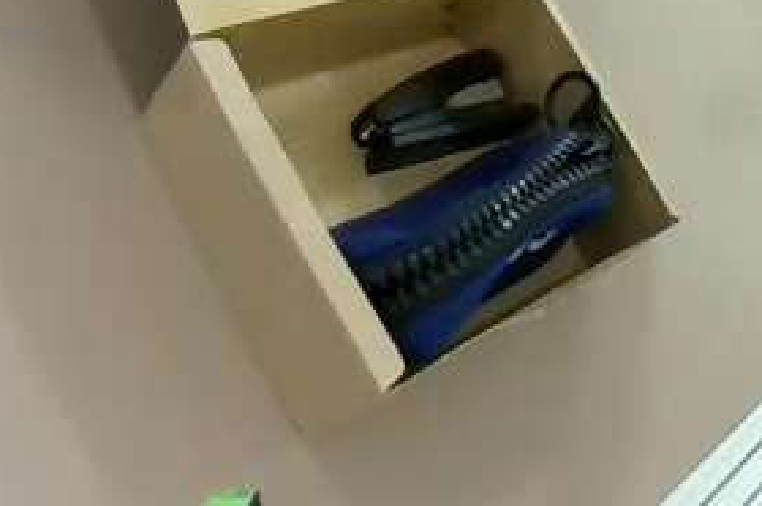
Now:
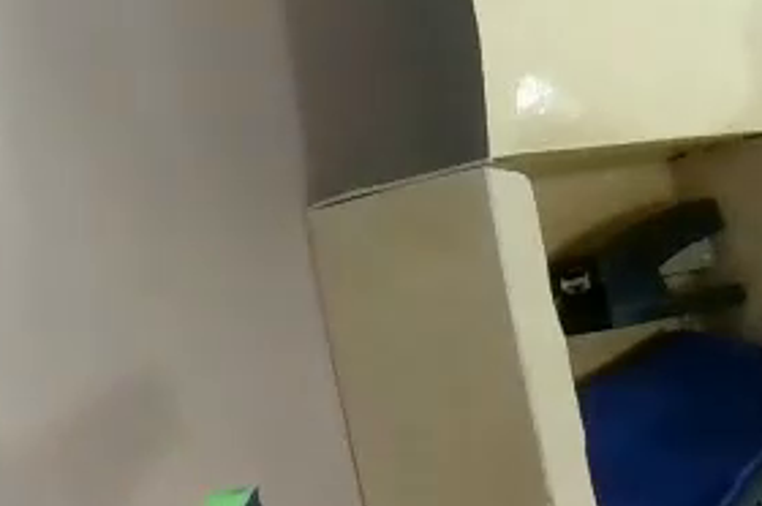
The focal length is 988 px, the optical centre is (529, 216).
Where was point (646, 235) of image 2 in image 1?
[422, 83]
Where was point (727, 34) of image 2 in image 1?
out of view
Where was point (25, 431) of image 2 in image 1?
out of view
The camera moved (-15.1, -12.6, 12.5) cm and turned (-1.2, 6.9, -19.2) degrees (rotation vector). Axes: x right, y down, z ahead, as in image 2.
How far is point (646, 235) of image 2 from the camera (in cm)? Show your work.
Same point in image 1: (422, 83)
Lens distortion: small
Corrected for the turn = (422, 83) rotated by (1.2, -6.9, 19.2) degrees = (356, 11)
Disparity in x = 356 - 646 = -290 px
Pixels from centre = 356 - 529 = -173 px
Depth = (focal length * move right - pixels from centre * move ahead) / disparity = (988 * (-15.1) - (-173) * 12.5) / (-290) = (-14918.8 - (-2162.5)) / (-290) = -12756.3 / (-290) = 44.0 cm
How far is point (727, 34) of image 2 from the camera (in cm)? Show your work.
Same point in image 1: out of view, so can't triangulate
Depth: about 39.9 cm
